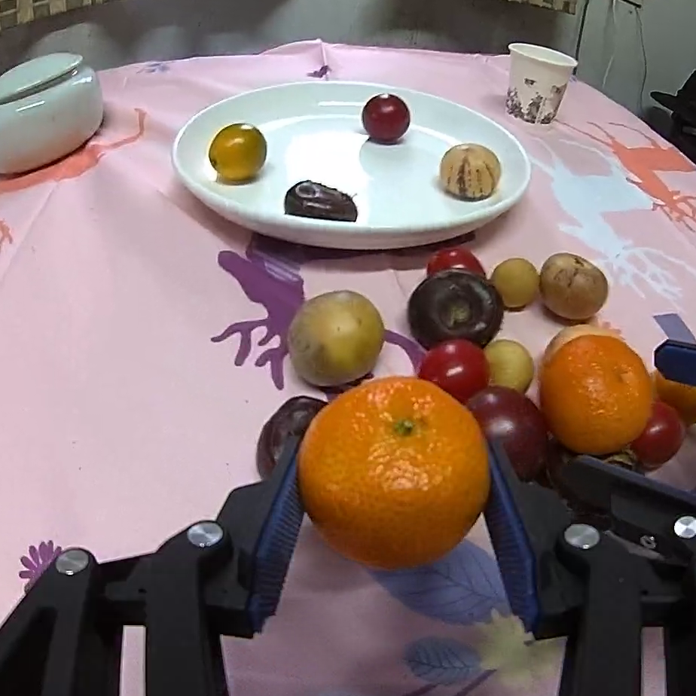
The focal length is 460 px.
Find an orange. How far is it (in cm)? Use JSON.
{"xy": [393, 469], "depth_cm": 9.0}
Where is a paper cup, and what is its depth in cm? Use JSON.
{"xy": [538, 80], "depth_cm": 39.2}
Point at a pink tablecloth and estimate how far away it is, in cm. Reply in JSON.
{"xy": [75, 333], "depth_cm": 19.5}
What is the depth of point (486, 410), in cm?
15.7
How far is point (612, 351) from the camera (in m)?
0.155
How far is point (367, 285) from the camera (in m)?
0.242
